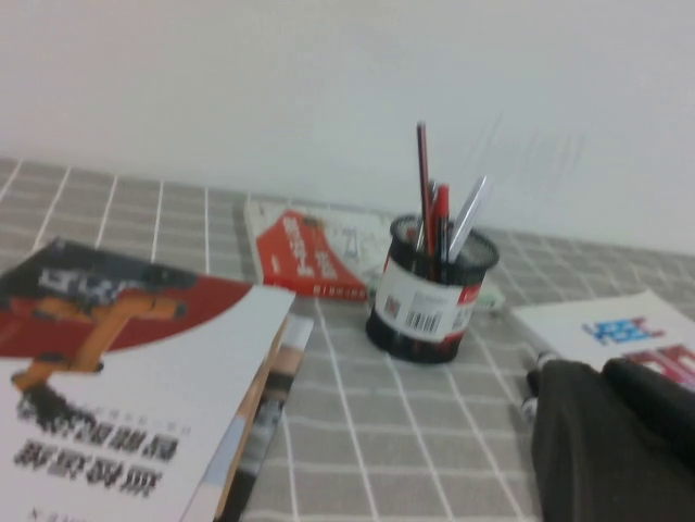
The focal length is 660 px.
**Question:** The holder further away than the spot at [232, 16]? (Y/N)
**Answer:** N

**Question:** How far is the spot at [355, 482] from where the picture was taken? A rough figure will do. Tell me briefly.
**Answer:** About 413 mm.

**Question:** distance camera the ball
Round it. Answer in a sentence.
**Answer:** I don't see the ball anywhere in the frame.

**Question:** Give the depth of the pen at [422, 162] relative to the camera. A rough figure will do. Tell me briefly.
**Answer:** Looks like 536 mm.

